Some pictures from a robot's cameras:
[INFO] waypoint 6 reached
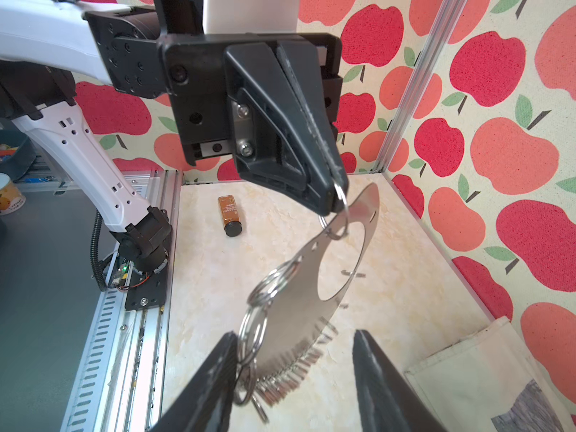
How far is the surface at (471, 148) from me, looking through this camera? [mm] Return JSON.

{"result_mm": 611}

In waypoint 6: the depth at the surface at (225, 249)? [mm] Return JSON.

{"result_mm": 609}

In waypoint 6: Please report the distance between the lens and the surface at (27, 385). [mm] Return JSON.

{"result_mm": 406}

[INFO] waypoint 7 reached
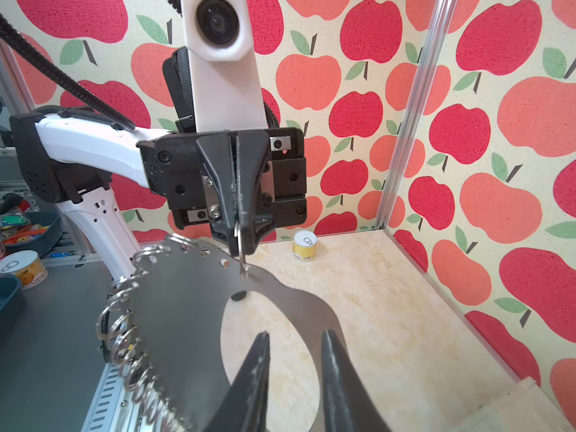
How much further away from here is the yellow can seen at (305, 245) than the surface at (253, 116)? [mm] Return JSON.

{"result_mm": 580}

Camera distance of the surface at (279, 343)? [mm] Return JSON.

{"result_mm": 566}

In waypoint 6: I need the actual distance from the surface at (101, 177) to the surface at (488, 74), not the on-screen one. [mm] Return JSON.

{"result_mm": 834}

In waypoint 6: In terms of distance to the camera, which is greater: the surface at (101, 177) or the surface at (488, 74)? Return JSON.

{"result": "surface at (488, 74)"}

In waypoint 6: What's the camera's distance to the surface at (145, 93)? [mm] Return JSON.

{"result_mm": 206}

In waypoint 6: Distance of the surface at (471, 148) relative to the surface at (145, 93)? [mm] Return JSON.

{"result_mm": 728}

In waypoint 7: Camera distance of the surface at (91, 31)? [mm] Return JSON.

{"result_mm": 524}

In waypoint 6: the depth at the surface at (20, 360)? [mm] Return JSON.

{"result_mm": 425}

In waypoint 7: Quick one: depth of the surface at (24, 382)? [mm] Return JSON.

{"result_mm": 487}

